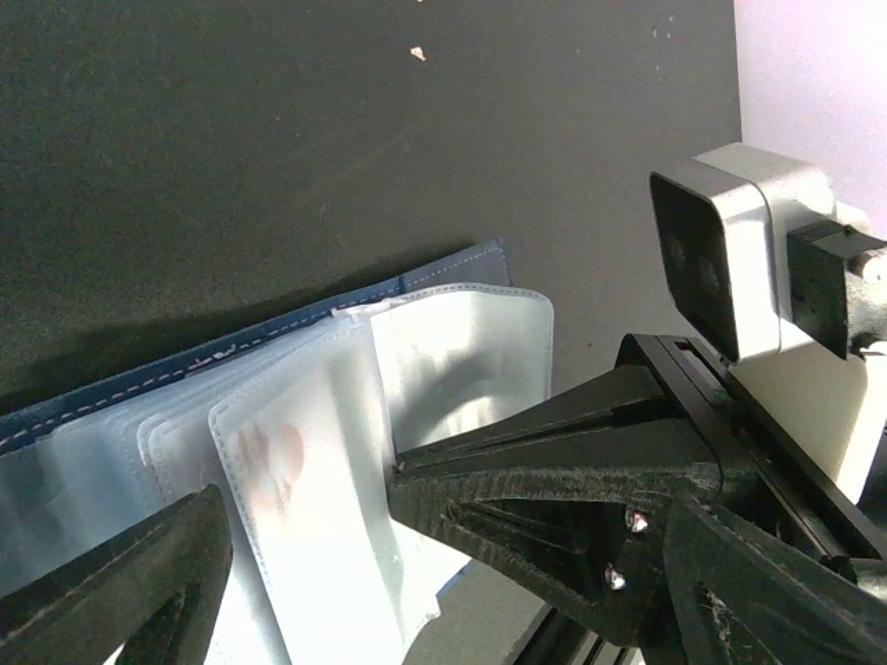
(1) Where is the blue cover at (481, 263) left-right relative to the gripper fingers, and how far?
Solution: Right: 1.1 cm.
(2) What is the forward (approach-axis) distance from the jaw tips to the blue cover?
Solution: Roughly 11.4 cm.
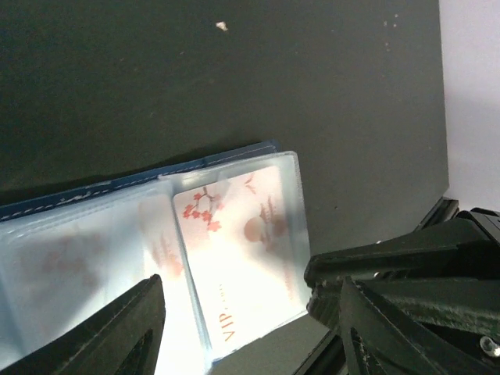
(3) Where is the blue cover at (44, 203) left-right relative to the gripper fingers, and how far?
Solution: Left: 7.0 cm.
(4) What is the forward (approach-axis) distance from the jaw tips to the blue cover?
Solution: Roughly 1.7 cm.
